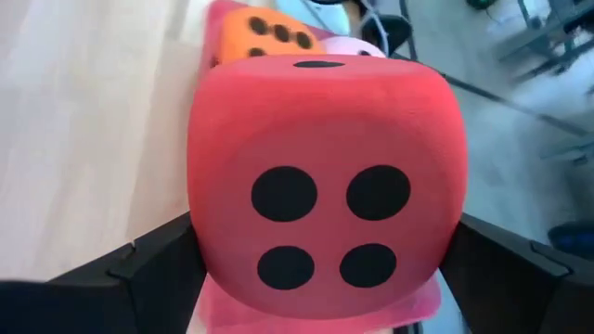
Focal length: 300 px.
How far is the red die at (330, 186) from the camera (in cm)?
7.9
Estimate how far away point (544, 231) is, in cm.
211.1
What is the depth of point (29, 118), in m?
0.205
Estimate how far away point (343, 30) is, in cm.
37.9
